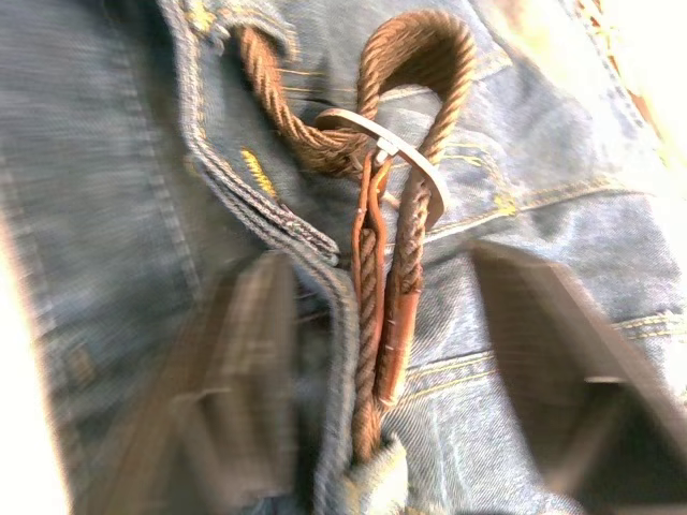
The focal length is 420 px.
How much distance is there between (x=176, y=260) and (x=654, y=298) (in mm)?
229

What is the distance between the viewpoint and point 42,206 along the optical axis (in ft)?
0.354

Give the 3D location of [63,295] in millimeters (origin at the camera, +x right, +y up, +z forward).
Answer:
(-69, -11, 103)

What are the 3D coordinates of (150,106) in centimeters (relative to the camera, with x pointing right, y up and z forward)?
(-5.9, 4.5, 12.9)

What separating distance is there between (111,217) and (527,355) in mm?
109

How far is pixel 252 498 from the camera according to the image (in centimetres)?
7.2

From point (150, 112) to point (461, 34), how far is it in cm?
9.5

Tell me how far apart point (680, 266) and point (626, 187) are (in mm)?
54

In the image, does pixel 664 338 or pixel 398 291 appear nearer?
pixel 398 291

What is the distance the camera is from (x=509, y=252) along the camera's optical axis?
85 mm

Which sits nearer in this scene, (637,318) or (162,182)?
(162,182)

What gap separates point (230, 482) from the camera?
66 millimetres

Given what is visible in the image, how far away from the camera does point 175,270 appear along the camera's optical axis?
114 mm

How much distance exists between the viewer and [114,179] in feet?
0.393

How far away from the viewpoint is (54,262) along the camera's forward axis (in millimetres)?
104

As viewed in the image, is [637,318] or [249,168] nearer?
[249,168]

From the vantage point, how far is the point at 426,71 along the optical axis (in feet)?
0.424
